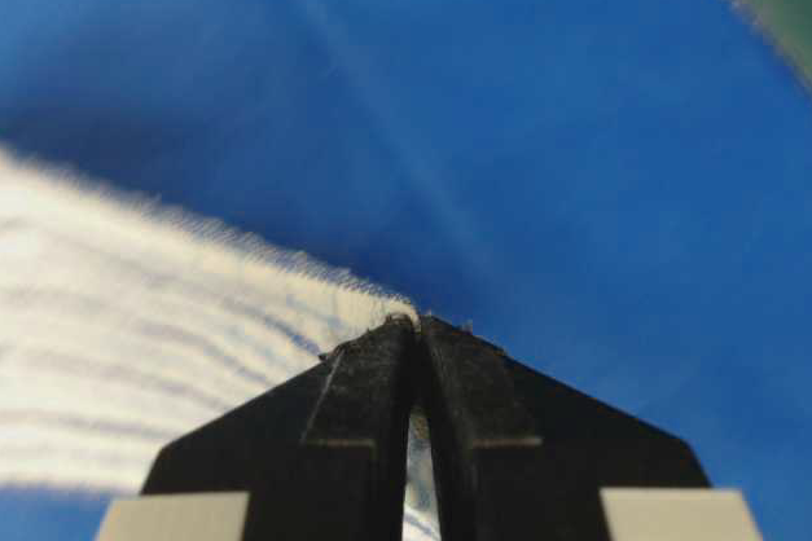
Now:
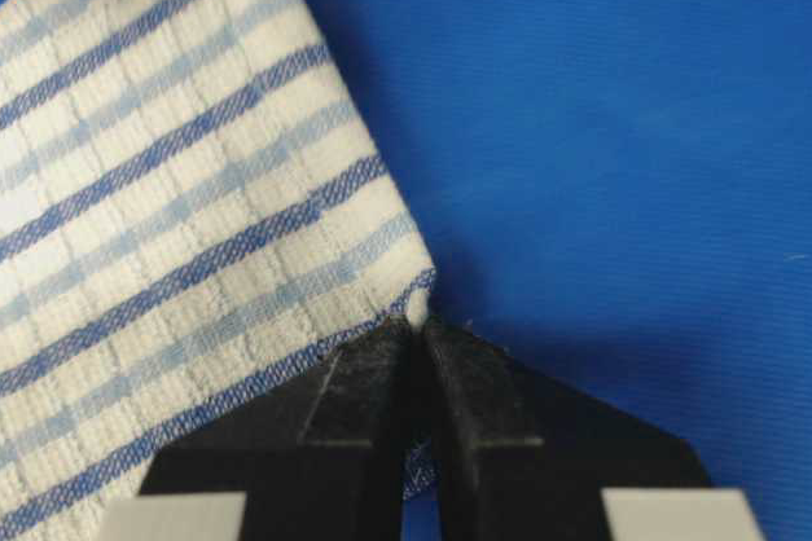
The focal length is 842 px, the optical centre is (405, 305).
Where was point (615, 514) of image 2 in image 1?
on the gripper
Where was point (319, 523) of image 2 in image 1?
on the gripper
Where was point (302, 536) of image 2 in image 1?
on the gripper
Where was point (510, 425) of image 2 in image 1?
on the gripper
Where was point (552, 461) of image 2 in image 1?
on the gripper
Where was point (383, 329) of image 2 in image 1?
on the gripper
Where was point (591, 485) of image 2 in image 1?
on the gripper
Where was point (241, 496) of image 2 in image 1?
on the gripper
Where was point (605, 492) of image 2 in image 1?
on the gripper
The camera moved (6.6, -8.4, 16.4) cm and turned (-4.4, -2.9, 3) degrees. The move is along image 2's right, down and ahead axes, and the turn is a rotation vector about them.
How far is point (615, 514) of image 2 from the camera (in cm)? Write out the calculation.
Same point in image 1: it moves with the camera, so can't triangulate
Depth ≈ 7.8 cm
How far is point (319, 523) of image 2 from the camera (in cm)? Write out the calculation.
Same point in image 1: it moves with the camera, so can't triangulate
Depth ≈ 7.7 cm
